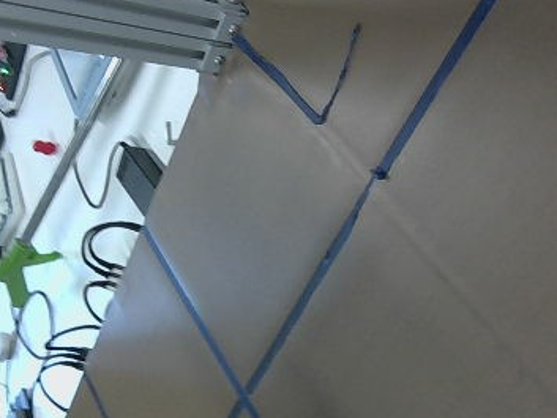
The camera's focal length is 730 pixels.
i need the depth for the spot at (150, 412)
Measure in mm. 780 mm.
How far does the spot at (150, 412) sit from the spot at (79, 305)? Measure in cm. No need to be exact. 34 cm.
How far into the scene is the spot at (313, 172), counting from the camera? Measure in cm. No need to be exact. 59 cm.
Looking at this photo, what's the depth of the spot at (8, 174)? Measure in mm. 1270 mm.
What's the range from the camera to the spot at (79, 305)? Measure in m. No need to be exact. 1.07 m.
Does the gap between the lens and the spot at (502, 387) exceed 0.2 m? Yes.
